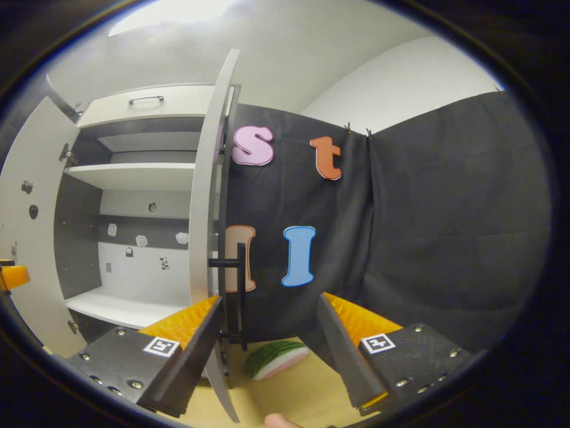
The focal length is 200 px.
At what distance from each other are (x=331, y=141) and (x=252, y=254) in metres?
0.775

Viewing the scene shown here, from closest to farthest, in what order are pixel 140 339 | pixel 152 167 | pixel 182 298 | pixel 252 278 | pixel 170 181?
pixel 140 339, pixel 152 167, pixel 170 181, pixel 182 298, pixel 252 278

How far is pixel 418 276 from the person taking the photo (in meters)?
0.635

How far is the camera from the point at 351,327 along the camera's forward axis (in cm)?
9.1

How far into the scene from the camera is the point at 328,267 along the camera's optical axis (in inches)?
34.64

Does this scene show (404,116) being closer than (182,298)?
No

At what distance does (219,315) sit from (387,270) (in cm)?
89.4

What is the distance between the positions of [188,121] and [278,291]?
845mm

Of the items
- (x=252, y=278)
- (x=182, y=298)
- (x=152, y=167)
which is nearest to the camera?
(x=152, y=167)

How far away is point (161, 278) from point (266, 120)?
96.6 cm

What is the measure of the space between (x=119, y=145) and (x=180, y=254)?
54.6 centimetres

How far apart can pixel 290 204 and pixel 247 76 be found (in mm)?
1626

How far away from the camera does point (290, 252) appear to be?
841 mm

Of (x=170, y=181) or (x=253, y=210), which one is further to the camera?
(x=253, y=210)

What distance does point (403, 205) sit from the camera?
0.764m

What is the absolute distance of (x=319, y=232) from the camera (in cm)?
87.7

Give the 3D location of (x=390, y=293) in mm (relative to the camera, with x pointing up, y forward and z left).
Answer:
(-425, 742, -523)

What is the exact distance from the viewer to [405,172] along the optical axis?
0.757 metres

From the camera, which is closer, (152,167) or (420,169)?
(152,167)

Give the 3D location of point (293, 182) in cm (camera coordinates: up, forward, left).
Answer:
(16.2, 85.9, -3.8)

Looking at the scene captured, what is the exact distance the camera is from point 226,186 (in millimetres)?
401

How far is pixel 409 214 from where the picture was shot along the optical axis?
28.68 inches

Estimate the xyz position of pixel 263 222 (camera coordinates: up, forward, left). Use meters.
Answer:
(-0.042, 0.813, 0.091)
